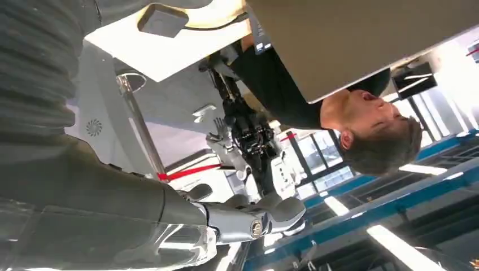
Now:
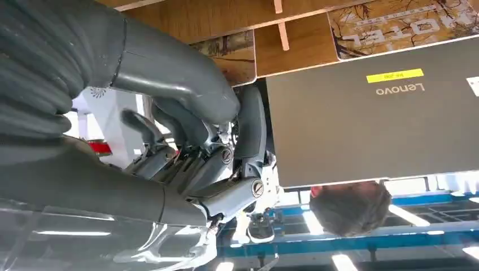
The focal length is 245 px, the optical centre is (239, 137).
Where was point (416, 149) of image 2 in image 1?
[419, 28]
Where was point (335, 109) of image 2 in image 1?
[332, 24]
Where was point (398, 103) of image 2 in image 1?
out of view
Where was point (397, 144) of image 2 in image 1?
[400, 31]
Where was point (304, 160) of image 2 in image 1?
[321, 74]
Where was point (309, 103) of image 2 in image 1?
[307, 29]
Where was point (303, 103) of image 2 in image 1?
[301, 31]
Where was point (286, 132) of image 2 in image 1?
[295, 59]
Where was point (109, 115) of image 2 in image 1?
[111, 149]
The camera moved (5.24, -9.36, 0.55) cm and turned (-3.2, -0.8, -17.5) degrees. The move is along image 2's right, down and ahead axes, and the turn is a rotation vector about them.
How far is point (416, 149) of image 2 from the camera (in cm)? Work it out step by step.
In image 1: (419, 28)
Lens distortion: small
Corrected for the turn = (419, 28) rotated by (3.2, 0.8, 17.5) degrees = (456, 72)
Shift in y = 72 - 149 = -77 px
Pixels from centre = 72 - 137 = -65 px
Depth = (focal length · move down - pixels from centre · move ahead) / shift = (245 · (-9.36) - (-65) · 0.55) / (-77) = (-2293.2 - (-35.75)) / (-77) = -2257.45 / (-77) = 29.3 cm
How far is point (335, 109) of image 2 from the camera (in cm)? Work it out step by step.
In image 1: (332, 24)
Lens distortion: small
Corrected for the turn = (332, 24) rotated by (3.2, 0.8, 17.5) degrees = (371, 42)
Shift in y = 42 - 109 = -67 px
Pixels from centre = 42 - 137 = -95 px
Depth = (focal length · move down - pixels from centre · move ahead) / shift = (245 · (-9.36) - (-95) · 0.55) / (-67) = (-2293.2 - (-52.25)) / (-67) = -2240.95 / (-67) = 33.4 cm
